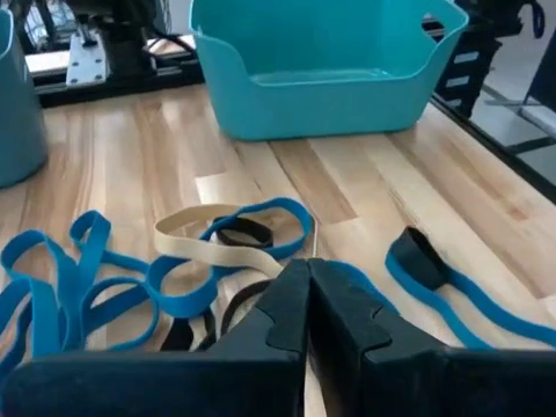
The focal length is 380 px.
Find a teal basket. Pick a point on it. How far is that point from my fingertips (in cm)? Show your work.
Where the fingertips would meet: pixel (310, 277), depth ≈ 11.0 cm
Teal basket: pixel (323, 67), depth ≈ 53.2 cm
Forward = object depth - fingertip depth = 53.2 - 11.0 = 42.2 cm
Right of the fingertips ≈ 5.8 cm
Down from the fingertips ≈ -22.4 cm
Straight-line distance = sqrt(forward^2 + right^2 + down^2) = sqrt(42.2^2 + 5.8^2 + (-22.4)^2) = 48.1 cm
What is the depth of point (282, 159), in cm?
40.2
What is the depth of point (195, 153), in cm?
41.1
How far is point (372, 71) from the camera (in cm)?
52.0
